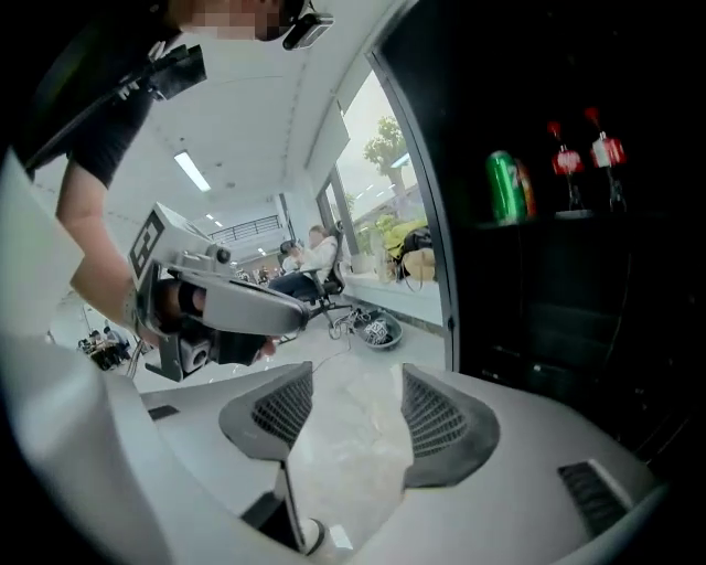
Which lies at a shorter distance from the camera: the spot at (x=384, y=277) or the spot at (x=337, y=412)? the spot at (x=337, y=412)
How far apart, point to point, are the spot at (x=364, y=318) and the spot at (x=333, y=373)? 49 centimeters
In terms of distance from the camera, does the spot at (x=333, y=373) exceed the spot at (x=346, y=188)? no
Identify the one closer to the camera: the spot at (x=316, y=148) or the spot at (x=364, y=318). the spot at (x=364, y=318)
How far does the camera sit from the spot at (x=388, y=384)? 81 centimeters
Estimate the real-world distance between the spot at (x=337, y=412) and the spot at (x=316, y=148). 319 centimeters
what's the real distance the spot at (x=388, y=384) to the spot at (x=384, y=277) 83 centimeters
